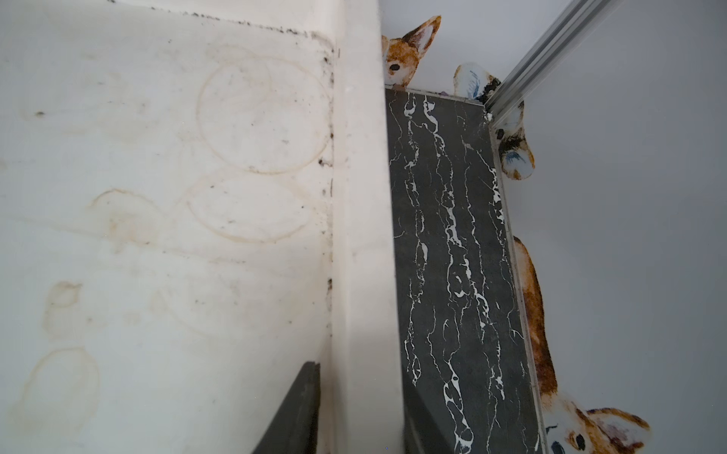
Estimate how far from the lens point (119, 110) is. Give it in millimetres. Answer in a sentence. The range from the camera to point (119, 110) is 115 mm.
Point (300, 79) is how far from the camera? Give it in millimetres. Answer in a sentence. Along the camera's viewing axis, point (300, 79) is 133 mm out.
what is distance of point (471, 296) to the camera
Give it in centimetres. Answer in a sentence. Relative to the camera, point (471, 296) sits at a depth of 37.9 cm.
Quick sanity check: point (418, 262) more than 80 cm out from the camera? no
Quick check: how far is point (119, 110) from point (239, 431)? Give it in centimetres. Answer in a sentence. The actual distance between point (119, 110) and point (239, 431) is close to 13.7 cm.
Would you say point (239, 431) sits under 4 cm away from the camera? no
